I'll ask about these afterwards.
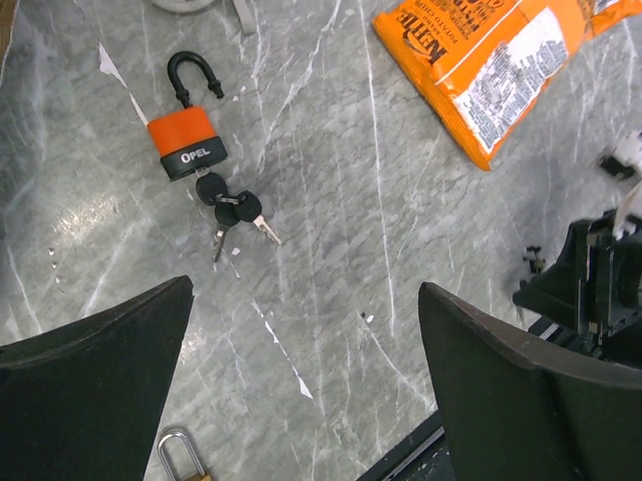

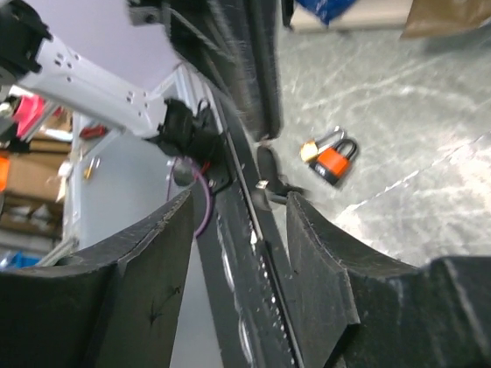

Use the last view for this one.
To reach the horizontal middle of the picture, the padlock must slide left.
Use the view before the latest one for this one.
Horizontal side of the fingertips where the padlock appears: left
